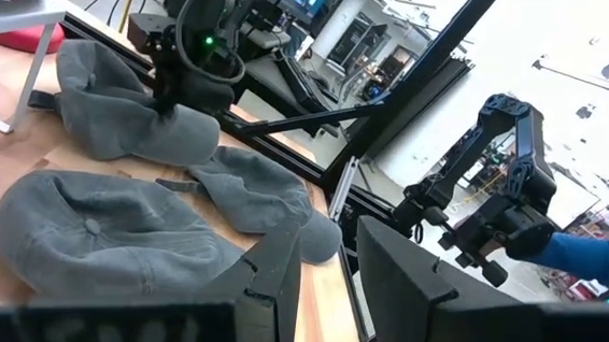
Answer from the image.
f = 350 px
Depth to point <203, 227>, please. 39 cm
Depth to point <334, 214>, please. 74 cm
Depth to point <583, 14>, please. 405 cm
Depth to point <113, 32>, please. 74 cm
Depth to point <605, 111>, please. 400 cm
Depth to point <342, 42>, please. 483 cm
